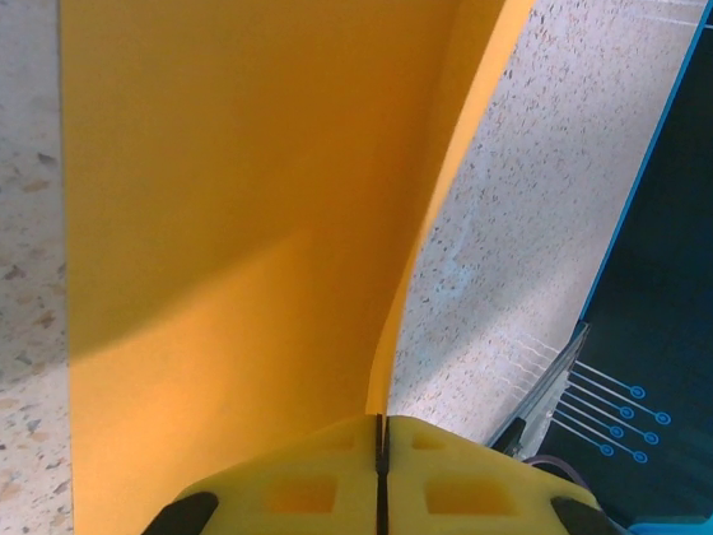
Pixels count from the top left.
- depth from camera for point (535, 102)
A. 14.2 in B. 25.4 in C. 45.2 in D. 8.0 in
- D
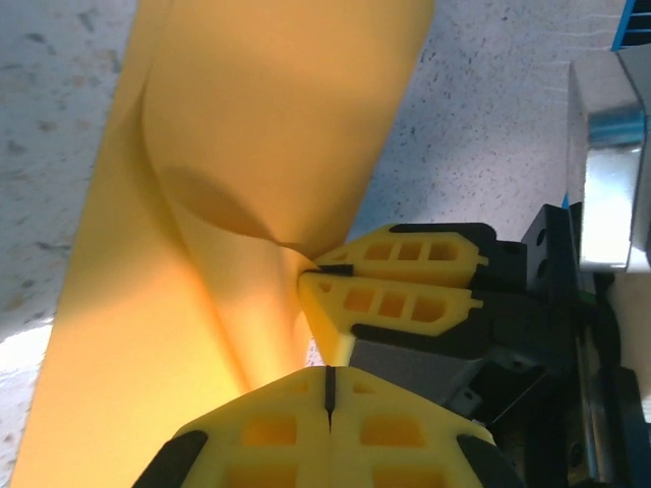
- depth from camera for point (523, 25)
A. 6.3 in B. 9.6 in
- B
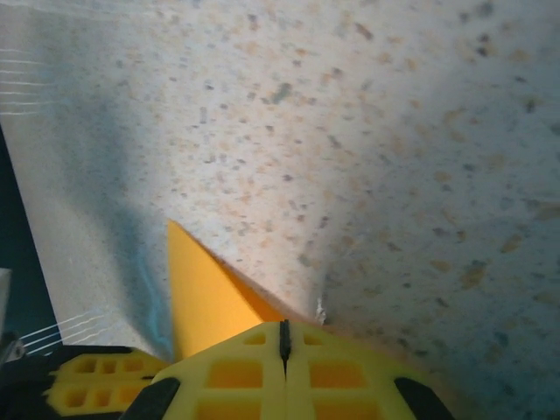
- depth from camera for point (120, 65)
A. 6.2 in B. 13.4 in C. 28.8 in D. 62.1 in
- A
